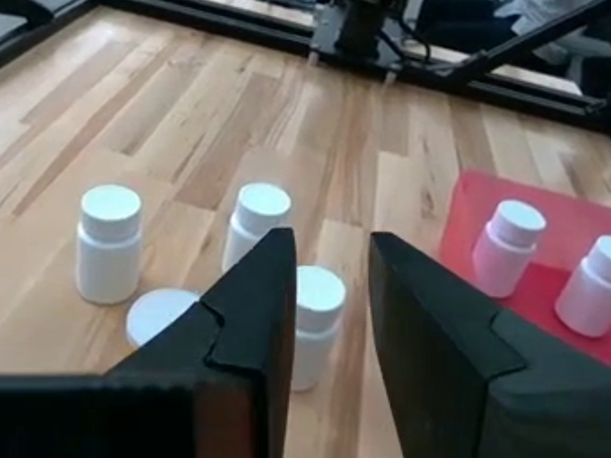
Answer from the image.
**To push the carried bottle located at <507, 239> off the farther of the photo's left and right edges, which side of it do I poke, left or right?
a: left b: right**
b

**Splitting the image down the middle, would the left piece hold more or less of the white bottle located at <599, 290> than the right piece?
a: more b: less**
b

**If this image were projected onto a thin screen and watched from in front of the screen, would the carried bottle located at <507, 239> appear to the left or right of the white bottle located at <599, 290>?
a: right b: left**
b

